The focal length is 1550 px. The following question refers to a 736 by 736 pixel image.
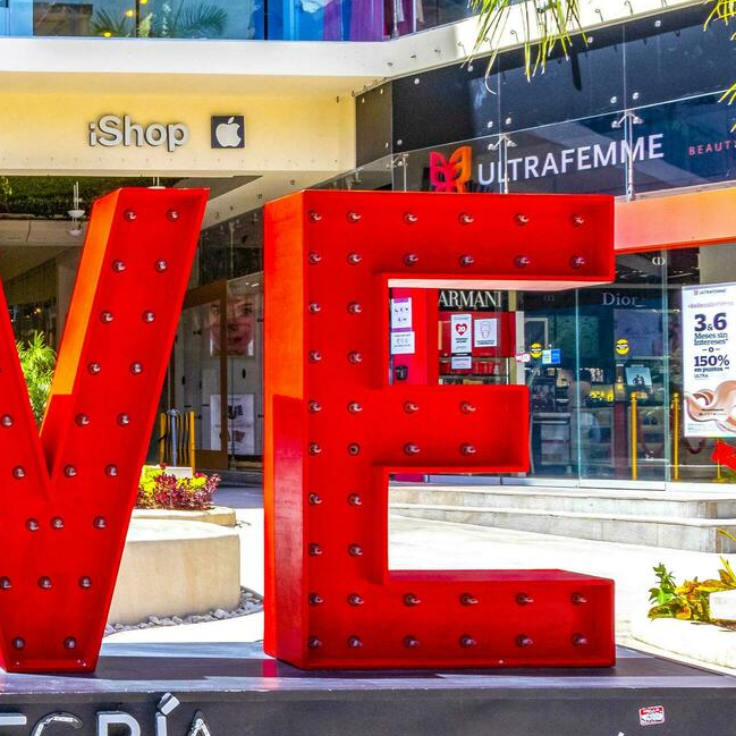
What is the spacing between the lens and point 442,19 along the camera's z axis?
72.5ft

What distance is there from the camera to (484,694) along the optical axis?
5630 mm

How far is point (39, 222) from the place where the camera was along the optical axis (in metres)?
34.0

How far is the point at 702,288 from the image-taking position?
1906 centimetres

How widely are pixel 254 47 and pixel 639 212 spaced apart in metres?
6.27

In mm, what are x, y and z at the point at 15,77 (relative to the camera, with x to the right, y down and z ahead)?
(-5071, -4174, 22219)

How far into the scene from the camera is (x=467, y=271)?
609cm

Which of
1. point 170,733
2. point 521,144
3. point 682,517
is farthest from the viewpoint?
point 521,144

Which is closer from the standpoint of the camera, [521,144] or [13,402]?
[13,402]

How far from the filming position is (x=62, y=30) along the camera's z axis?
858 inches

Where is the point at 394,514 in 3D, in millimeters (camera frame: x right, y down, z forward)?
(341, 1913, 20257)

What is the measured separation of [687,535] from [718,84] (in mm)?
5512

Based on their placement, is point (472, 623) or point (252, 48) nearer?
point (472, 623)

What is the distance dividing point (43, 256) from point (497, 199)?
35.3 metres

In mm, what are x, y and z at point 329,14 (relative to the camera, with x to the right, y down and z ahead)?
(-557, -5098, 22388)

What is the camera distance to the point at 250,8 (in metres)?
22.1

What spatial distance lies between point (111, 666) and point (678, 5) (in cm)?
1479

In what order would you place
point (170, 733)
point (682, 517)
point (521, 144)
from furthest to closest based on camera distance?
point (521, 144)
point (682, 517)
point (170, 733)

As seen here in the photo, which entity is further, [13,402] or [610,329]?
[610,329]

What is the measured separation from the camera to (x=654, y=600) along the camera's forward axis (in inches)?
414

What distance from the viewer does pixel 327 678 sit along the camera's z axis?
5.76 m

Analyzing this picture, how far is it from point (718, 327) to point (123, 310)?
543 inches

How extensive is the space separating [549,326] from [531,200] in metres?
14.5
